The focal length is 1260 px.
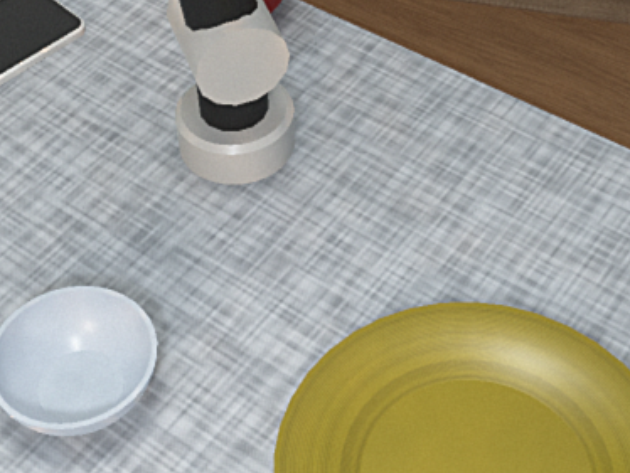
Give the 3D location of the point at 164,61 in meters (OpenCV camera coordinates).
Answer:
(-0.104, -0.120, 0.863)

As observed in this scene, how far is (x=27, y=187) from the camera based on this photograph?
2.594ft

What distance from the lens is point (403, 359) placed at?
0.690 m

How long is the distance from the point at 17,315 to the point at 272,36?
8.20 inches

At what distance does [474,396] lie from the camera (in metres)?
0.682

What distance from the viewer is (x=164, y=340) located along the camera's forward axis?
714 millimetres

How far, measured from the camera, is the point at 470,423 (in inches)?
26.44

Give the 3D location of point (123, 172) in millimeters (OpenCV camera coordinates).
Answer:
(-121, -40, 797)

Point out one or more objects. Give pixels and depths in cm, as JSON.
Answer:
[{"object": "bowl", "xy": [73, 361], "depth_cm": 70.2}]

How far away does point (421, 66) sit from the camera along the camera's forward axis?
0.854 m

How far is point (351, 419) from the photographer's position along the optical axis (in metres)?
0.669

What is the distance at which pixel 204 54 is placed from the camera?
0.701 metres

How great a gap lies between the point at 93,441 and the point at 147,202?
6.59 inches
